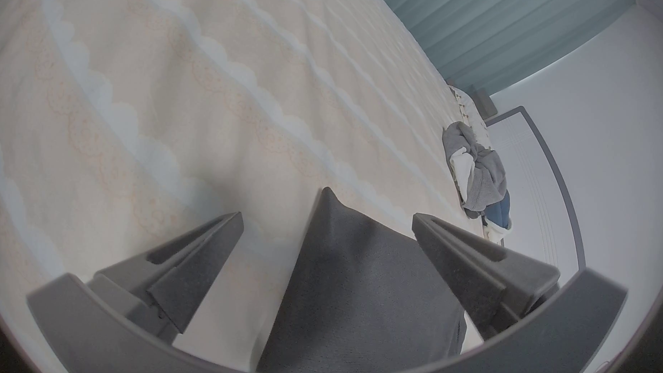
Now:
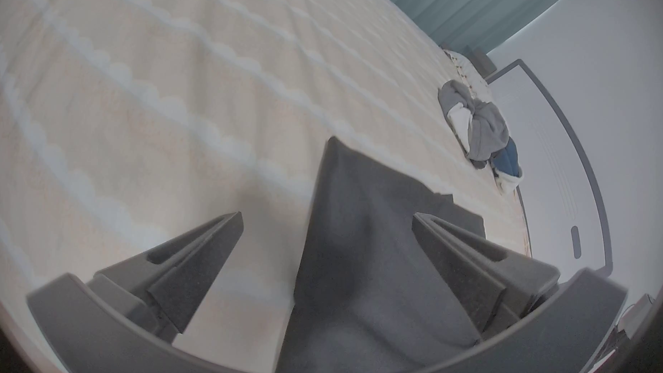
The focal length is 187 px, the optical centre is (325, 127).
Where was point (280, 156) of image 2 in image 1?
[259, 212]
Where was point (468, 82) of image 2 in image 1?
[469, 123]
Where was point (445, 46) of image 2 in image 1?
[450, 82]
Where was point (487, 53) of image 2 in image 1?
[491, 95]
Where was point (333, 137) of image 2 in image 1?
[327, 189]
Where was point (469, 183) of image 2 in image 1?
hidden
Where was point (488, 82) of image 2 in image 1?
[487, 125]
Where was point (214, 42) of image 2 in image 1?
[203, 36]
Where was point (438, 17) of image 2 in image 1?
[449, 52]
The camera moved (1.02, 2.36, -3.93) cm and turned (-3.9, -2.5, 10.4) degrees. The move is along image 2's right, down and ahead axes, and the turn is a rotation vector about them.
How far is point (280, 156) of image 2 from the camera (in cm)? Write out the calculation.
Match in image 1: (259, 212)
Lens distortion: too large to triangulate
Depth ~ 13.9 cm
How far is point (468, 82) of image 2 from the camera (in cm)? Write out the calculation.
Match in image 1: (469, 123)
Lens distortion: too large to triangulate
Depth ~ 89.3 cm
